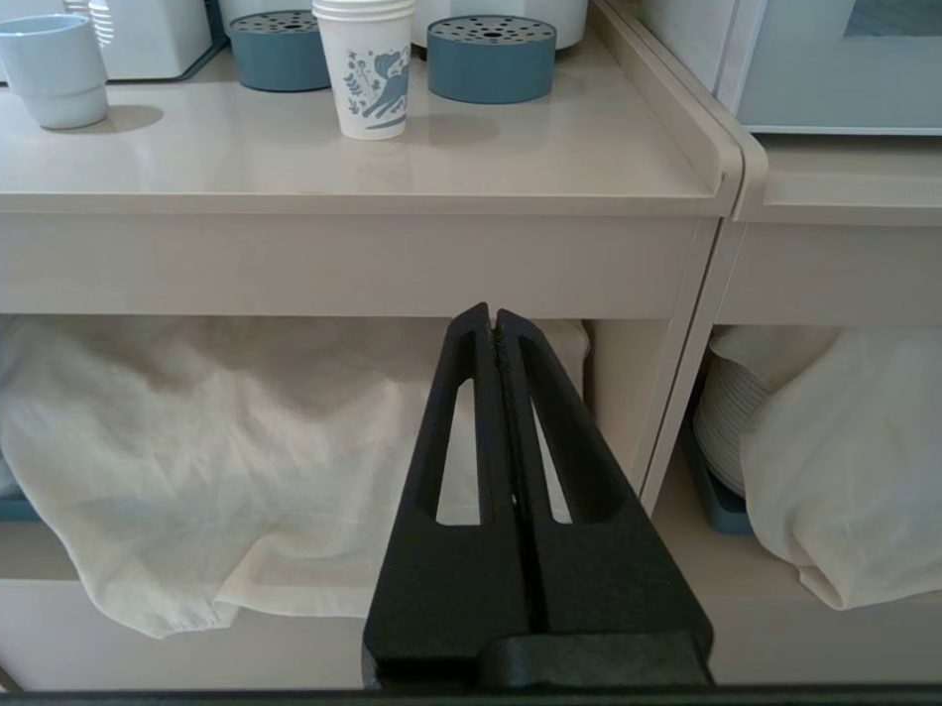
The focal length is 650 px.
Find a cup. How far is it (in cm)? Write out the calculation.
Position in the image: (366, 66)
Opposite edges: (326, 66), (410, 66)
Size in pixels = 410 − 326 = 84 px
Real size ≈ 6.1 cm
Distance = focal length × real size / size in pixels = 650 × 6.1 / 84 = 47.2 cm
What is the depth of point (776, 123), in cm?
47.7
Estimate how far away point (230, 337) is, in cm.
75.8
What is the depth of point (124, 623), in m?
0.761
